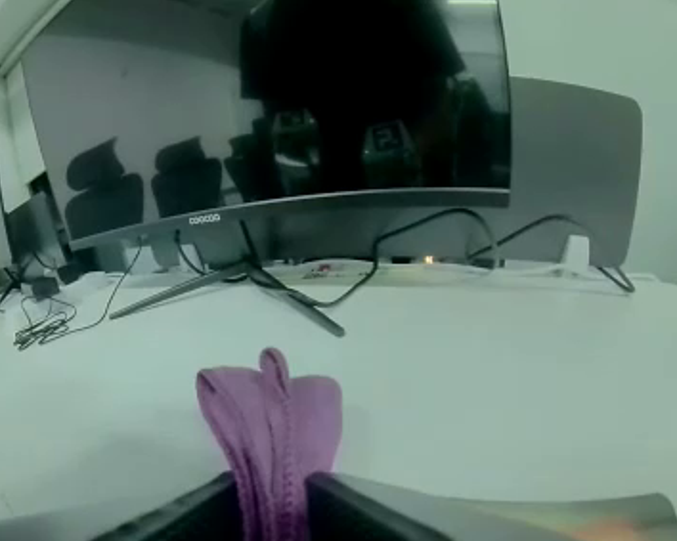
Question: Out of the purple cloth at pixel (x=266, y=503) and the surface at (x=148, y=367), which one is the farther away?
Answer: Looks like the surface at (x=148, y=367).

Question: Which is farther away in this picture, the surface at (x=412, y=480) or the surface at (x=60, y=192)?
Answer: The surface at (x=60, y=192).

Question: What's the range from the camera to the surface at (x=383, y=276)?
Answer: Looks like 39.4 centimetres.

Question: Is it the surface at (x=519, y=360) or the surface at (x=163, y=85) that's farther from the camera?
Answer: I think the surface at (x=163, y=85).

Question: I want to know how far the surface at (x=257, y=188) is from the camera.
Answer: Around 28.7 centimetres.

